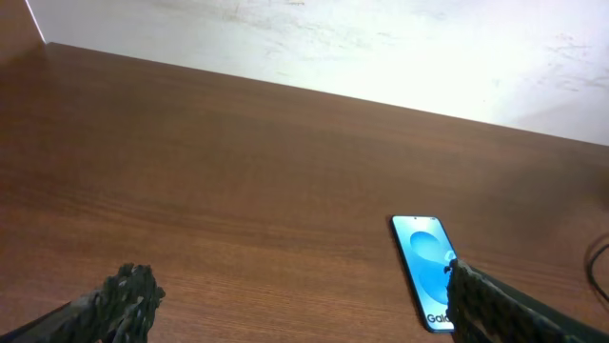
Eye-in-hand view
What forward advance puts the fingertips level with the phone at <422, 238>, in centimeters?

26.5 cm forward.

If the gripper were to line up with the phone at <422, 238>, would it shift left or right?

Right!

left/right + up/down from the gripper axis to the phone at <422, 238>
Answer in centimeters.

15.8 cm right / 19.2 cm down.

